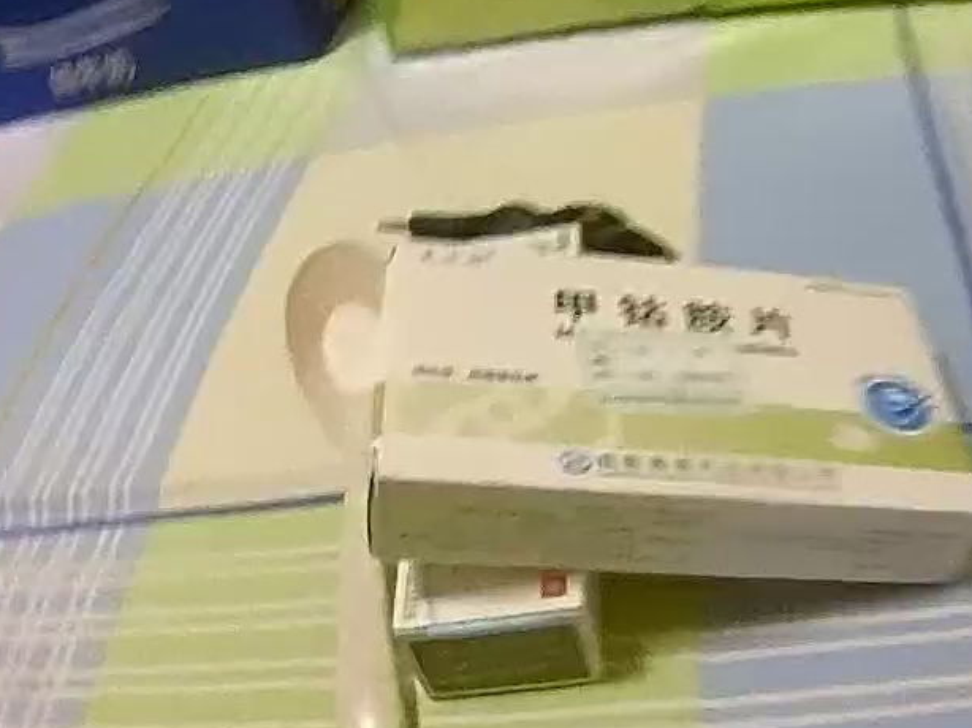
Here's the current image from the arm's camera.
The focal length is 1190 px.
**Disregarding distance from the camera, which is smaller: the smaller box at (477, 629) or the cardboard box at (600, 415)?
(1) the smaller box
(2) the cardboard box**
(1) the smaller box

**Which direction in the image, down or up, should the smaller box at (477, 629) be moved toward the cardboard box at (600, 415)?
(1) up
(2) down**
(1) up

